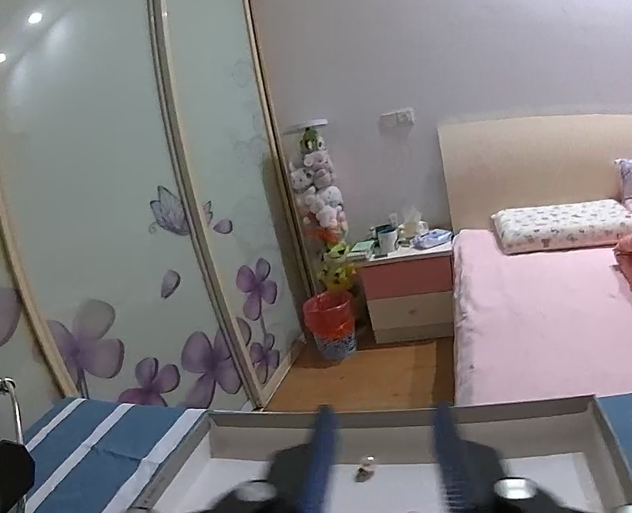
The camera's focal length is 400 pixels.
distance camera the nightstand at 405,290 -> about 1.89 meters
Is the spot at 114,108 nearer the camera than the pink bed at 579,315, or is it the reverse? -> the pink bed at 579,315
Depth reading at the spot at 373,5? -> about 1.89 meters
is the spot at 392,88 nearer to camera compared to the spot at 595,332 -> no
